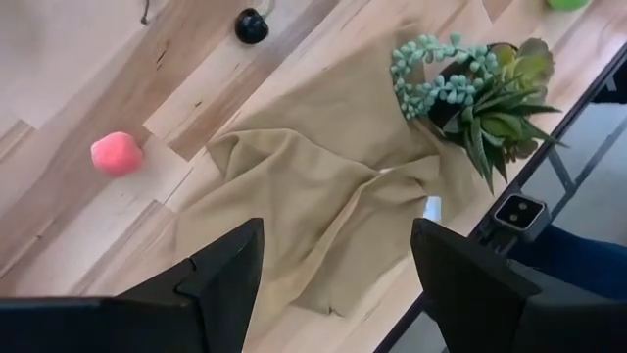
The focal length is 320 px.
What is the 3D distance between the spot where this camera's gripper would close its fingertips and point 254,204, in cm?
17.1

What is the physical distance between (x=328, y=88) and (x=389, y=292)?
0.820 ft

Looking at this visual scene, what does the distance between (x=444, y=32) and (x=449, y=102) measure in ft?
0.320

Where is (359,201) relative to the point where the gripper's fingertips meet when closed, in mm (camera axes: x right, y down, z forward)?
(33, 3, 210)

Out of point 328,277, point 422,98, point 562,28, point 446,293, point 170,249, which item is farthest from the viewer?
point 562,28

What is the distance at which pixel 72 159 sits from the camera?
232mm

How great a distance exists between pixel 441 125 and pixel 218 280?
29.5 centimetres

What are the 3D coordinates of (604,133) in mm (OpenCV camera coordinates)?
(1706, -268, 1850)

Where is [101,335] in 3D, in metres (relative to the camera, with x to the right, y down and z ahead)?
(-0.024, 0.018, 0.035)

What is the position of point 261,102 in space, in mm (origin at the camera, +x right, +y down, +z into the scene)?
(-47, -66, 274)

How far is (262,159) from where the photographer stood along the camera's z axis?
27.5 centimetres

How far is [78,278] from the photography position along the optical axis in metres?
0.253

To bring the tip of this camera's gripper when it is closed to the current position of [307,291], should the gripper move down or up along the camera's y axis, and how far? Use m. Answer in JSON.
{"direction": "down", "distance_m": 0.093}

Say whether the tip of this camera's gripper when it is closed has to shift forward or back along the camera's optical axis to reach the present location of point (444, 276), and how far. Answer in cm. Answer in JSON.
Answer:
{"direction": "back", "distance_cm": 2.4}

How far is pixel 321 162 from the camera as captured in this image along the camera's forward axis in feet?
0.971

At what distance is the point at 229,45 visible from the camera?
254 mm

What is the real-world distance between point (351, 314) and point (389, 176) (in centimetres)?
16.7

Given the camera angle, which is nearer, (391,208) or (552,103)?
(391,208)

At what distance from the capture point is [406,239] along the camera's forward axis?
36.0 centimetres

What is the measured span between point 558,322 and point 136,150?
25.4 centimetres

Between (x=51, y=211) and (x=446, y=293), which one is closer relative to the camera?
(x=446, y=293)

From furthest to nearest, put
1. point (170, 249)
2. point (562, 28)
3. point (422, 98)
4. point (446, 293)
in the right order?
point (562, 28)
point (422, 98)
point (170, 249)
point (446, 293)

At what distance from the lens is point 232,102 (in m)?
0.266

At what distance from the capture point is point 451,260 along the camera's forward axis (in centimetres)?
8.2

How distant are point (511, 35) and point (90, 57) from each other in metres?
0.420

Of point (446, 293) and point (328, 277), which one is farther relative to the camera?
point (328, 277)

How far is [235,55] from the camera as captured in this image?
10.14 inches
